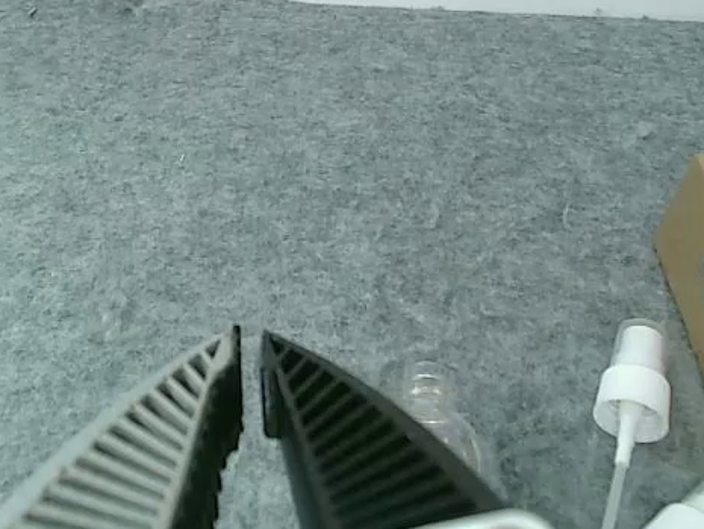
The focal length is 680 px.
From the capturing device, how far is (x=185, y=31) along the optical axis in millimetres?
435

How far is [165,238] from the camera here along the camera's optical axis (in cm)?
32.4

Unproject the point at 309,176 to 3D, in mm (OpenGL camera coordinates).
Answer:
(-22, 46, -357)

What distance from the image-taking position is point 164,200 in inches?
13.48

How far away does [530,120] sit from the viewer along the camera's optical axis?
391mm

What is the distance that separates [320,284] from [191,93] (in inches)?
6.45

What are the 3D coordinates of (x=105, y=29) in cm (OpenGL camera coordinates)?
(-16.4, 15.6, -44.2)

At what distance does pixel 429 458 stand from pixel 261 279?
0.215m

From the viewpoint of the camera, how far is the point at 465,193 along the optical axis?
35.2cm

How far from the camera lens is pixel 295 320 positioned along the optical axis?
11.62 inches

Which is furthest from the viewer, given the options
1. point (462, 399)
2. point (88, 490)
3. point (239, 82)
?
point (239, 82)

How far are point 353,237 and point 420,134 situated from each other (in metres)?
0.086

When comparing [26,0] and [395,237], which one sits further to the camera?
[26,0]

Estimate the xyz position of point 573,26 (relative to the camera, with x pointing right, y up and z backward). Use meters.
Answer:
(0.142, 0.153, -0.443)

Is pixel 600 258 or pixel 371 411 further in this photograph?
pixel 600 258

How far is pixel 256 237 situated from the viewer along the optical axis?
325 mm

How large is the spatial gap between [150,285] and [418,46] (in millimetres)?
235

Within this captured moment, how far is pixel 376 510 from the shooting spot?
0.091 m

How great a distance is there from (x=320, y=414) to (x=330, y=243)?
21.6 cm

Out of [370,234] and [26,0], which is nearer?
[370,234]

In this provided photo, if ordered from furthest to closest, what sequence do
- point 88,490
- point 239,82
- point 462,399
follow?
point 239,82
point 462,399
point 88,490

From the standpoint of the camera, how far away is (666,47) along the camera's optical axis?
429 mm

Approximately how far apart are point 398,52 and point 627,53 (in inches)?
5.50
